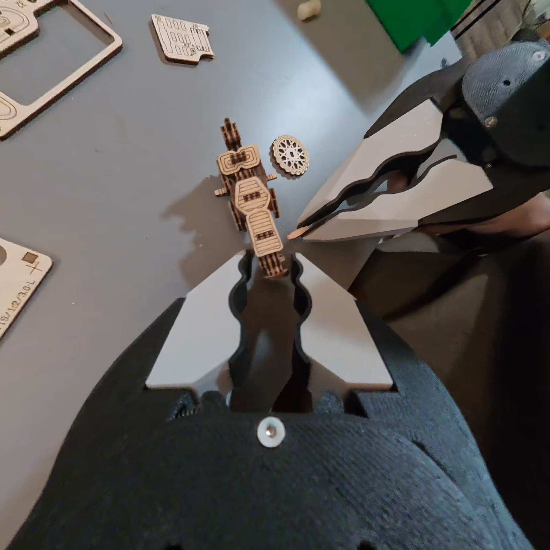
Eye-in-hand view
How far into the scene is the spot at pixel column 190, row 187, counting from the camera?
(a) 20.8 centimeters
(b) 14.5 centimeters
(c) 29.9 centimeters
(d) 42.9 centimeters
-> b
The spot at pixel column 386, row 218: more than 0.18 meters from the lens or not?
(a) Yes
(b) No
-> b
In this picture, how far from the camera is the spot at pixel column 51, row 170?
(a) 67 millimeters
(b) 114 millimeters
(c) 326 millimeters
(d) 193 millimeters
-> b
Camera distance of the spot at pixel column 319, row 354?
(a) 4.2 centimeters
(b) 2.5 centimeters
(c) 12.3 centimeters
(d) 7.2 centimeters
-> d
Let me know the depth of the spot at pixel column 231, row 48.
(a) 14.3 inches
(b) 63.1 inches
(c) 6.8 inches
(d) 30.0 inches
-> c
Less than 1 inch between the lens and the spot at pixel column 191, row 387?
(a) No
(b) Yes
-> a
